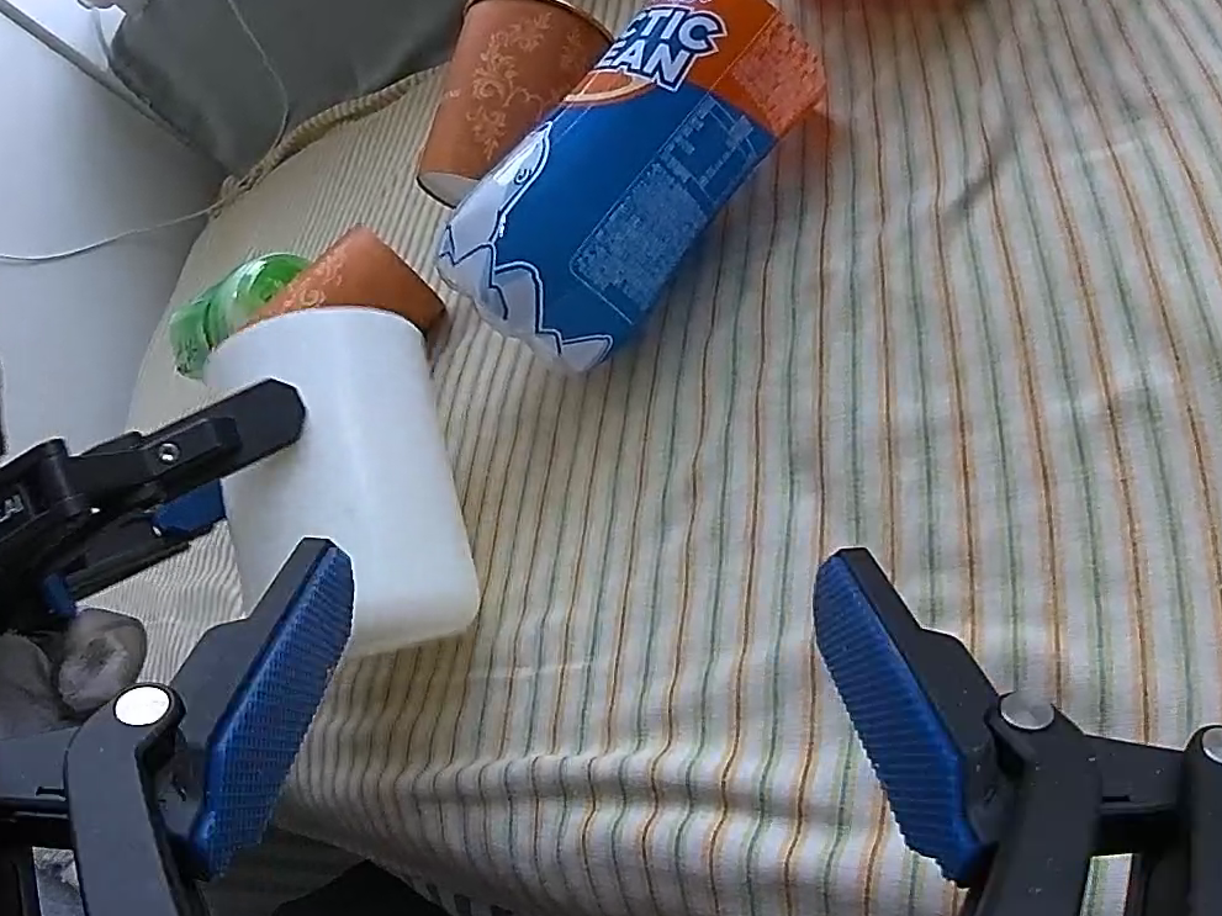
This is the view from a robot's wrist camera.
Turn the picture a quarter turn clockwise: would the white cup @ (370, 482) be above or below the snack canister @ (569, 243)?
Above

If the white cup and the snack canister got mixed up and traded places, where would the snack canister sit relative to the white cup afterward, left or right?
Left

If the photo were a map with north at the top, would the snack canister be north of the white cup?
Yes

Cropping slivers off the image's lower edge, which object is lost sooner, the white cup or the snack canister?
The white cup

